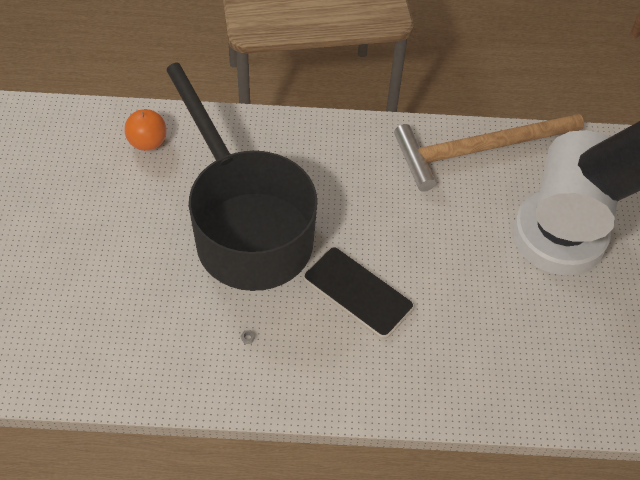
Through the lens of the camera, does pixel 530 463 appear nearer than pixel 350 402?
No

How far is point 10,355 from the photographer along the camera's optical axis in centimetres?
122.0

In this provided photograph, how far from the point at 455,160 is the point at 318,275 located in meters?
0.297

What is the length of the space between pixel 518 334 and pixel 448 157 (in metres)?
0.300

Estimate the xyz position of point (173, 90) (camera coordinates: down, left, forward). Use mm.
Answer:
(-427, 419, 2711)

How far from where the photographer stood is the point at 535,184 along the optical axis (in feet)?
4.610

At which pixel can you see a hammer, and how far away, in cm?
(474,144), 141.4 cm

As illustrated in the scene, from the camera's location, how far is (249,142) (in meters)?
1.433

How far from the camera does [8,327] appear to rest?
1.243m

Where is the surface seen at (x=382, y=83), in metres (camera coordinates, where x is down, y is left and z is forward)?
(-0.454, -0.181, 2.753)

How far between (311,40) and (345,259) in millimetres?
1015

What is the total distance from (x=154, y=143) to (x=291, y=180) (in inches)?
8.69

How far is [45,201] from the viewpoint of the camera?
1.359 meters

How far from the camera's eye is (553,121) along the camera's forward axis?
4.732 feet

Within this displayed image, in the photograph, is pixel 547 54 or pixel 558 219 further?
pixel 547 54

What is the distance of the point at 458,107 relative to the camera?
8.892ft

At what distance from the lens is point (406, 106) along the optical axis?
8.877ft

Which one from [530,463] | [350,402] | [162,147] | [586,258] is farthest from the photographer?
[530,463]
